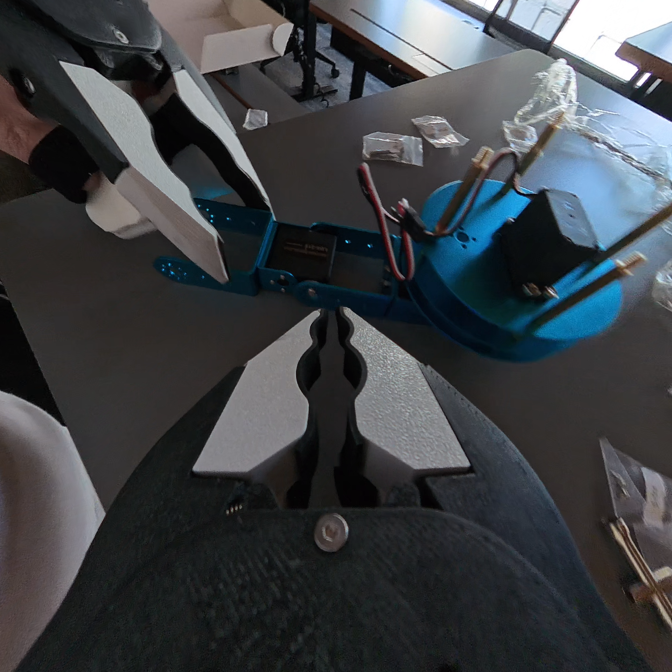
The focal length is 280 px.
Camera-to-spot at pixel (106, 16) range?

Roughly 0.128 meters.

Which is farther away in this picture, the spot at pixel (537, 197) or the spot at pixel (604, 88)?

The spot at pixel (604, 88).

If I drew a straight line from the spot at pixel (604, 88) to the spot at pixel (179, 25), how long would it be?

Roughly 1.231 meters.

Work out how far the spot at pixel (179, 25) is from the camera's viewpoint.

Roughly 0.927 meters.

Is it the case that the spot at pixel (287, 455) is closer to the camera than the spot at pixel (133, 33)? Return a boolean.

True

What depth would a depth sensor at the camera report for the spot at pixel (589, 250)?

Roughly 0.123 meters.

